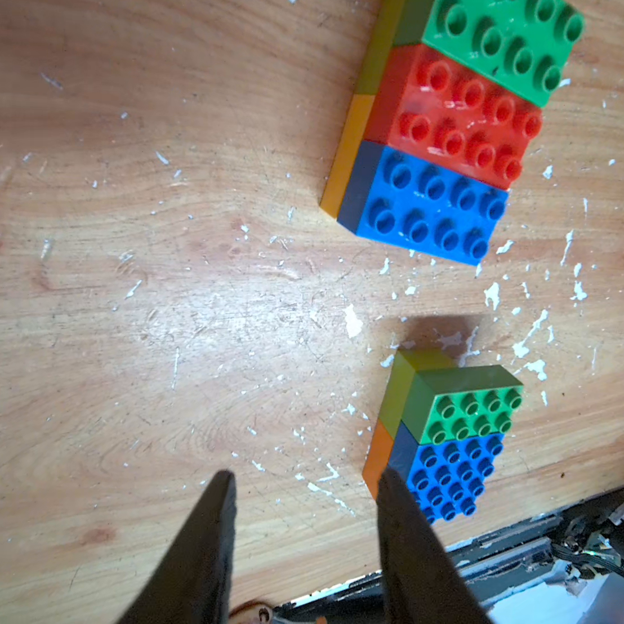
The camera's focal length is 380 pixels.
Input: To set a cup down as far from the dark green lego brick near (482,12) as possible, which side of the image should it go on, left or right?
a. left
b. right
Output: a
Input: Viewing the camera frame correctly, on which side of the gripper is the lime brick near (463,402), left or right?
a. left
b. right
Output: b
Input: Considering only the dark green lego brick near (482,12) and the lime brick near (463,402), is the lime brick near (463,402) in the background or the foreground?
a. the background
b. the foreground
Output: a
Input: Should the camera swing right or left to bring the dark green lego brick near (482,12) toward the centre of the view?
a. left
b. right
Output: b
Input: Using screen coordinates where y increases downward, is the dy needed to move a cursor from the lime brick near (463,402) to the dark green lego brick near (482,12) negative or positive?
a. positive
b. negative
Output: b
